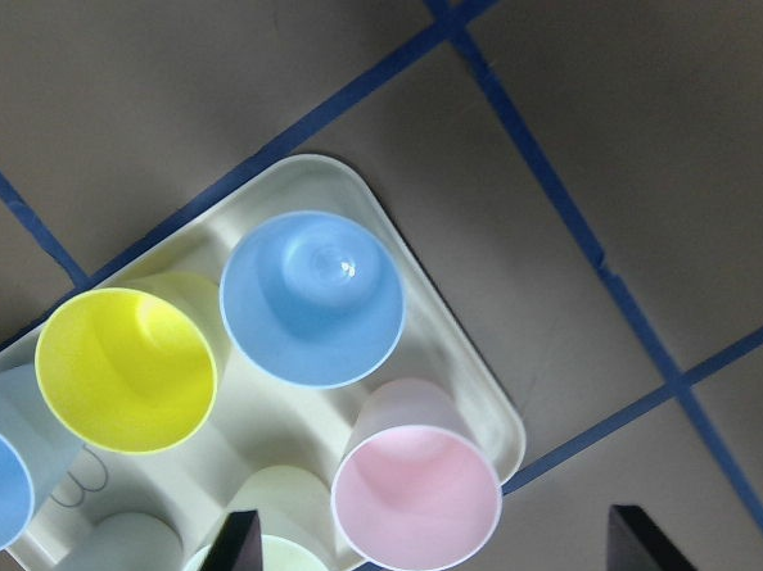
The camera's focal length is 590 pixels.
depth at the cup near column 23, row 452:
252 mm
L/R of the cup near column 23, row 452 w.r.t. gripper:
left
